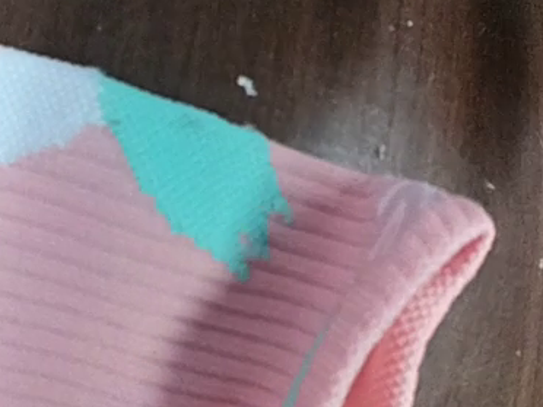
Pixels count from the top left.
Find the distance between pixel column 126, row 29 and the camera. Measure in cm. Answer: 9.3 cm
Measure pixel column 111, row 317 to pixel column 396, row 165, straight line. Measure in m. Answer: 0.073 m
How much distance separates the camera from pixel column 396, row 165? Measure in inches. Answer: 4.5 in
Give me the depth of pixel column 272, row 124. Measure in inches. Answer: 4.1 in
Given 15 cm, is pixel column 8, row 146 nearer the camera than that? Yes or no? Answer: yes
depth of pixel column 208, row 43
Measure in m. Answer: 0.099 m
